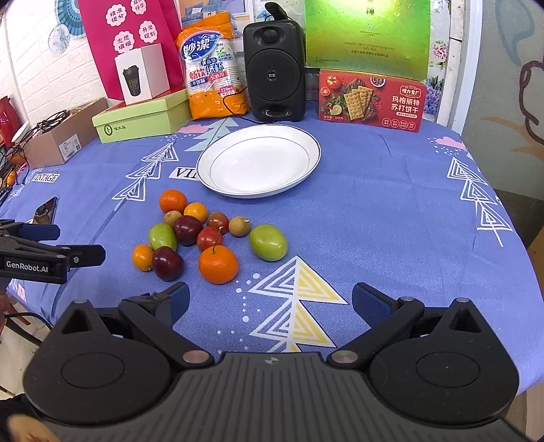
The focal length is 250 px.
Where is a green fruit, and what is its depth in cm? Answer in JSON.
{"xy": [267, 240], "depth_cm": 25.9}
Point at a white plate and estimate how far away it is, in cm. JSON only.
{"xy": [261, 160], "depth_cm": 42.2}
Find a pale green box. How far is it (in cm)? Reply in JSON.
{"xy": [161, 115], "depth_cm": 51.3}
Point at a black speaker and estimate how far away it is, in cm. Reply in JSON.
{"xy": [272, 45], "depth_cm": 41.0}
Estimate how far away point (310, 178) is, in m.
0.379
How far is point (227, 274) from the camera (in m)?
0.243
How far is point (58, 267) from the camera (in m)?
0.123
